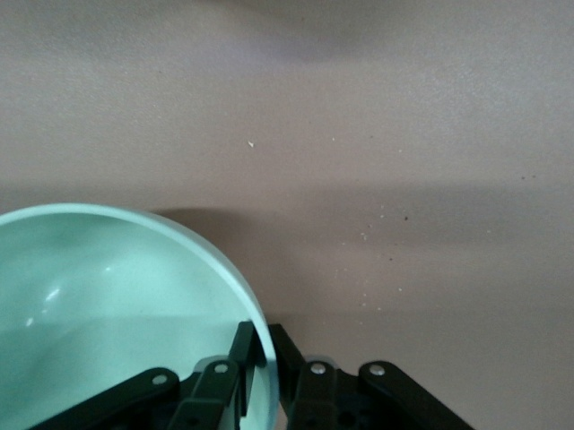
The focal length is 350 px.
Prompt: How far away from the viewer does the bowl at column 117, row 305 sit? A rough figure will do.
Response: 17 centimeters

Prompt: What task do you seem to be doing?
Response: I seem to be gripping a bowl by its rim, to pick it up or put it down.

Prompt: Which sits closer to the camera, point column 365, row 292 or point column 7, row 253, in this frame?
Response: point column 7, row 253

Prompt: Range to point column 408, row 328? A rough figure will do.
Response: 19 centimeters

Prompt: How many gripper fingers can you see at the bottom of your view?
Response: There are two gripper fingers.

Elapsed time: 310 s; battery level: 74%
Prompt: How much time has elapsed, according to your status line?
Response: 310 s

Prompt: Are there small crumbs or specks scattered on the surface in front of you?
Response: Yes, there are.

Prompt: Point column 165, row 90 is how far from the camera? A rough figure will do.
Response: 16 centimeters

